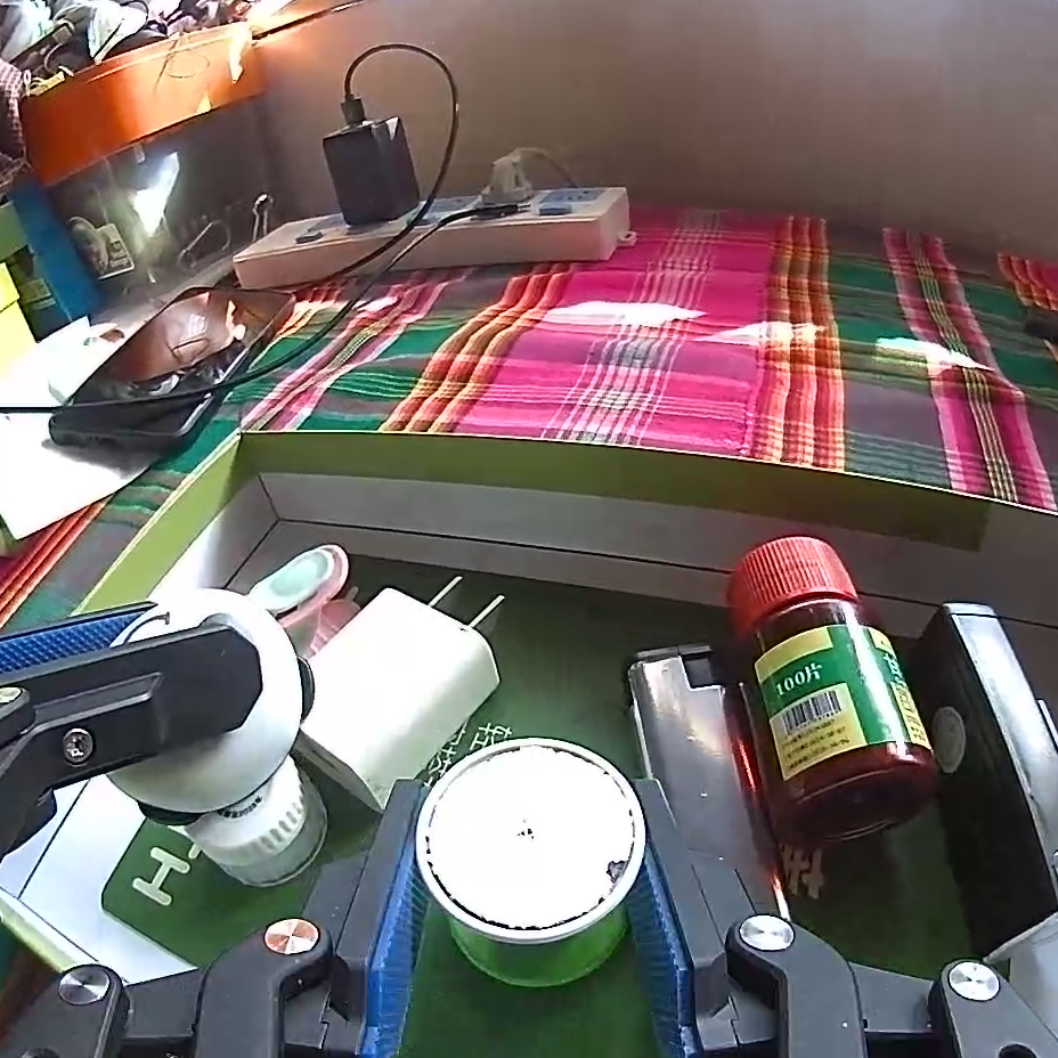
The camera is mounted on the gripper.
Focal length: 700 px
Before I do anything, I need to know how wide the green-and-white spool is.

3.2cm

